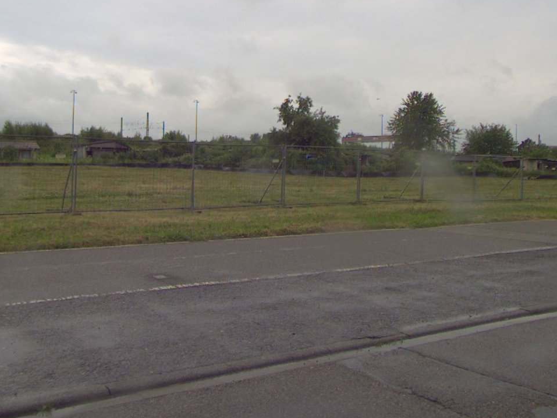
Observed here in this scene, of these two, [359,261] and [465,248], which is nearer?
[359,261]

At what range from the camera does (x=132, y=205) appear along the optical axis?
13.8 meters

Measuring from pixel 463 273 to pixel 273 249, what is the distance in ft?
8.80

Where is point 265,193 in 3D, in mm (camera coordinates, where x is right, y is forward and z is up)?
(-491, 19655, 510)

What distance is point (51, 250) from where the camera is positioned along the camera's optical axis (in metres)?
8.04

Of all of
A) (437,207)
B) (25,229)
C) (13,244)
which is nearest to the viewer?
(13,244)

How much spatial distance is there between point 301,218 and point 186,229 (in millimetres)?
3024

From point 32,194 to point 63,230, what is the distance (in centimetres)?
845

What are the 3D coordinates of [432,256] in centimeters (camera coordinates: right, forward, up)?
(231, 938, -68)

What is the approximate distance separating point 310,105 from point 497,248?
2035 inches

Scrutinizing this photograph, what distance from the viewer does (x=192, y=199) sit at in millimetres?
16048

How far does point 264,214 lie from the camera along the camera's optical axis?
42.1 ft

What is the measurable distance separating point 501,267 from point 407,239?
2158mm

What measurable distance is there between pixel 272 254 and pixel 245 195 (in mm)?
9697

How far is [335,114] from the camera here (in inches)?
2401

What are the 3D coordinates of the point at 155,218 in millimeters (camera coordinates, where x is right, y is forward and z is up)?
(-2593, 11862, -199)

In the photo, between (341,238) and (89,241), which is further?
(341,238)

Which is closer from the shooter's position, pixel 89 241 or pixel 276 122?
pixel 89 241

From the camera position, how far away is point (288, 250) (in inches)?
358

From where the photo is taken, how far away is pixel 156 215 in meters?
11.9

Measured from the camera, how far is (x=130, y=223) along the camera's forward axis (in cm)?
1057

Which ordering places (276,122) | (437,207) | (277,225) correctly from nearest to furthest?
1. (277,225)
2. (437,207)
3. (276,122)

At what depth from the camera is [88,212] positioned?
11.6 meters
